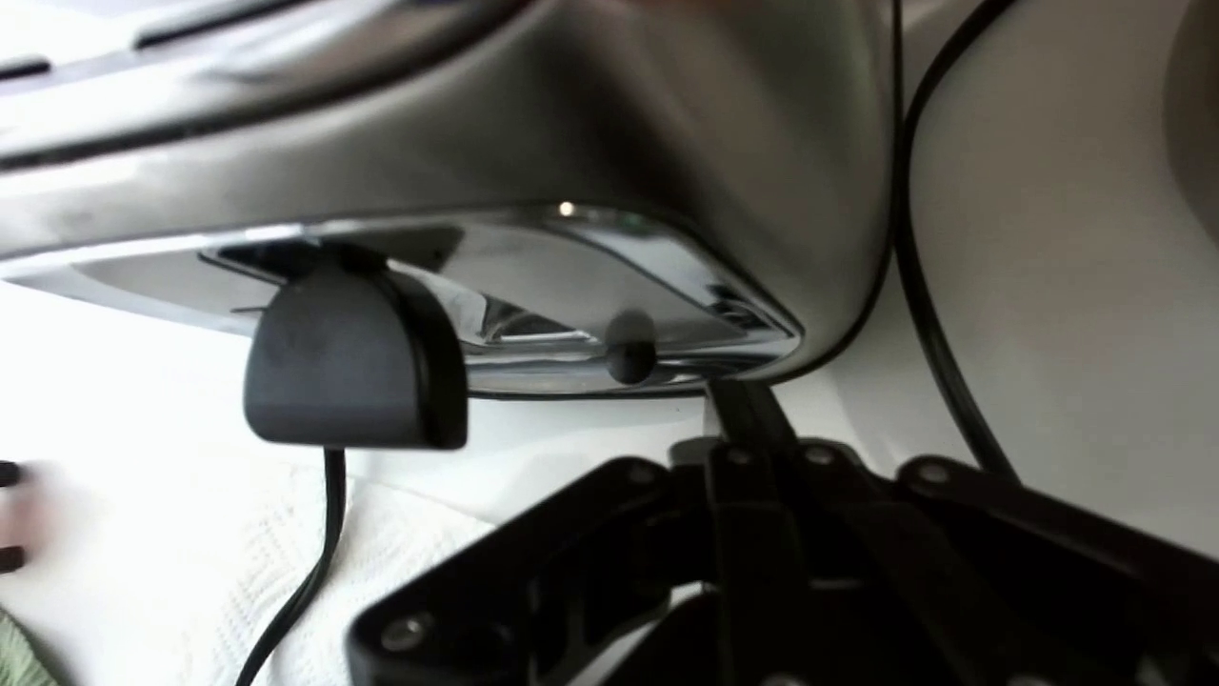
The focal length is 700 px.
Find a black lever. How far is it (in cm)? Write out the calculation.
Pixel: (349, 367)
Edge pixels: (249, 352), (461, 352)
Size in the image = 461 − 249 = 212 px
Physical size ≈ 3.5 cm
Distance = focal length × physical size ÷ size in the image = 700 × 3.5 ÷ 212 = 11.6 cm
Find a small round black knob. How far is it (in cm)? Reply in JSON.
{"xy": [631, 358], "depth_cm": 17.9}
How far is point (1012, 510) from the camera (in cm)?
11.0
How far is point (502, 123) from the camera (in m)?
0.065
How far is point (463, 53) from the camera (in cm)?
6.0
